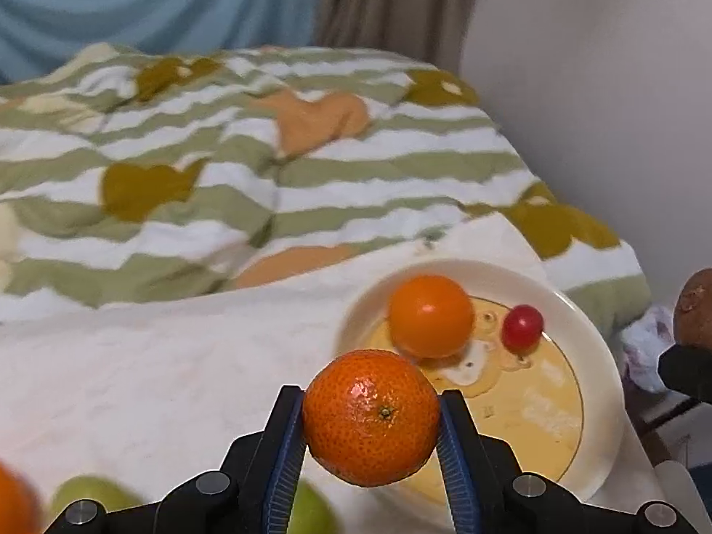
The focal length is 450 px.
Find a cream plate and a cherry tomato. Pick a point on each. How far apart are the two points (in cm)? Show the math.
Cream plate: at (598, 351), depth ≈ 28.9 cm
Cherry tomato: at (523, 327), depth ≈ 29.8 cm
Difference in the image plane ≈ 5.9 cm
Depth difference = 29.8 − 28.9 = 0.9 cm
Straight-line distance = √(difference in the image plane² + depth difference²) = √(5.9² + 0.9²) = 6.0 cm
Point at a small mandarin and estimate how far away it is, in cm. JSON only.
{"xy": [370, 418], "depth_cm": 10.6}
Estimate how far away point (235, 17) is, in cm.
118.6
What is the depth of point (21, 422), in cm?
22.2
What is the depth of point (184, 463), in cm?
23.3
